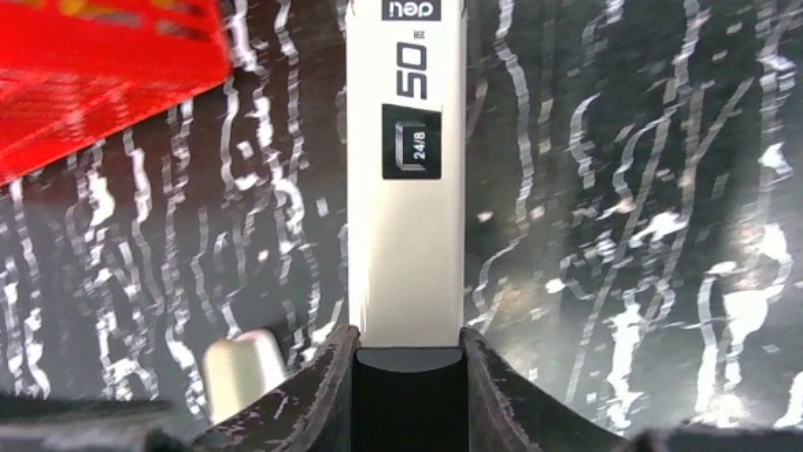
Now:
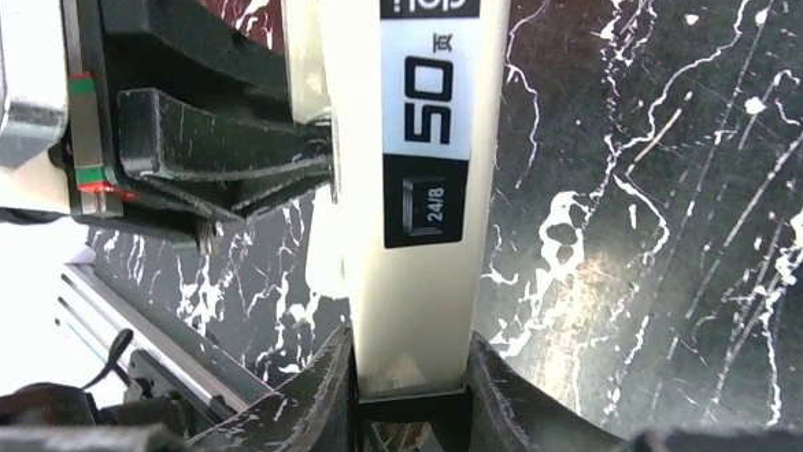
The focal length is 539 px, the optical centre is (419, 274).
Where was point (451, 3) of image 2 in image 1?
moved
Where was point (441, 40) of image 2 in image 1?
moved
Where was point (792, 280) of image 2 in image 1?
[626, 423]
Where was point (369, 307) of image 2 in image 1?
moved
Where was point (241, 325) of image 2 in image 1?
out of view
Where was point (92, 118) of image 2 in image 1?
out of view
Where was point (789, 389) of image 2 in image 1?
out of view
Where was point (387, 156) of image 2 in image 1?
moved
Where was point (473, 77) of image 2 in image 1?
moved
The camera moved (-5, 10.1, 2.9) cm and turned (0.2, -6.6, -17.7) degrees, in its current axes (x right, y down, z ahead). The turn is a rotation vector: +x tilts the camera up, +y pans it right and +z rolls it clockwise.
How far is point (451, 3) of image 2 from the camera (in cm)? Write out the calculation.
In image 1: it moved, so can't triangulate
Estimated depth ≈ 7.1 cm
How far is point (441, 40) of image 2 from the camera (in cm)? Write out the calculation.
In image 1: it moved, so can't triangulate
Estimated depth ≈ 7.3 cm
